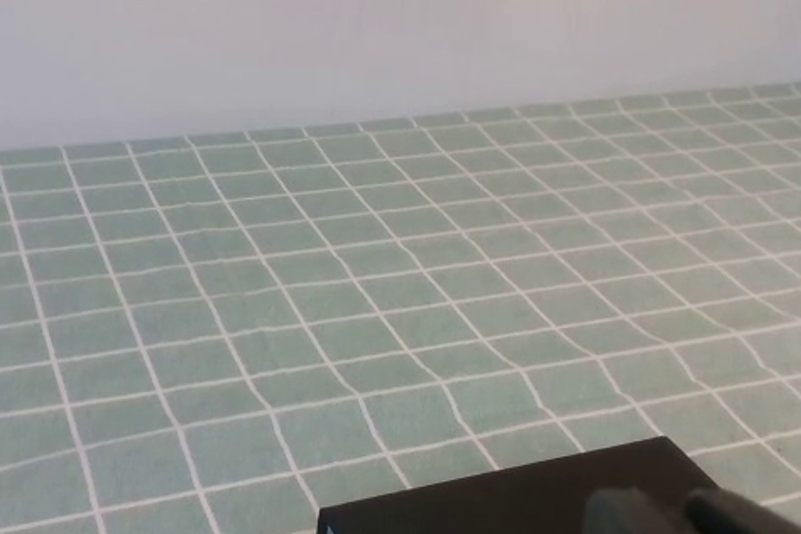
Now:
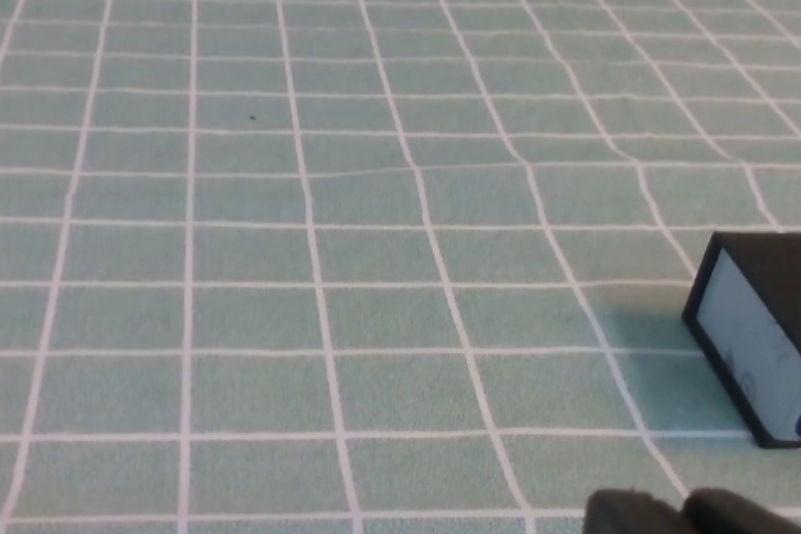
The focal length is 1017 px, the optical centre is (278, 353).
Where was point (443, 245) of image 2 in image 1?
[110, 530]
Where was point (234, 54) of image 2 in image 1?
out of view
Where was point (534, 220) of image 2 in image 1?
[189, 485]
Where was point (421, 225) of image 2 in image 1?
[90, 510]
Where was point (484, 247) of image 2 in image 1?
[146, 525]
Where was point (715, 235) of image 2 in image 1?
[322, 511]
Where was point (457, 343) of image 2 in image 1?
out of view
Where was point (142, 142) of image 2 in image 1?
out of view
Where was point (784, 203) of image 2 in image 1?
[392, 427]
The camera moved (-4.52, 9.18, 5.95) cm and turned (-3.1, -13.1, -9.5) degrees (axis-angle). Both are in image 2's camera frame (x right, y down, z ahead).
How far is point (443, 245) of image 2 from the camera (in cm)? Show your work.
Match in image 1: (110, 530)
Lens distortion: small
Corrected for the turn = (110, 530) rotated by (3.1, 13.1, 9.5) degrees = (322, 461)
Shift in y = 461 - 245 = 216 px
Pixels from centre = 461 - 353 = 108 px
Depth = (focal length * move down - pixels from centre * move ahead) / shift = (1017 * 9.18 - 108 * 5.95) / 216 = (9336.06 - 642.6) / 216 = 8693.46 / 216 = 40.2 cm
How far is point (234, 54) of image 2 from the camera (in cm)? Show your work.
Match in image 1: out of view, so can't triangulate
Depth: about 53.6 cm
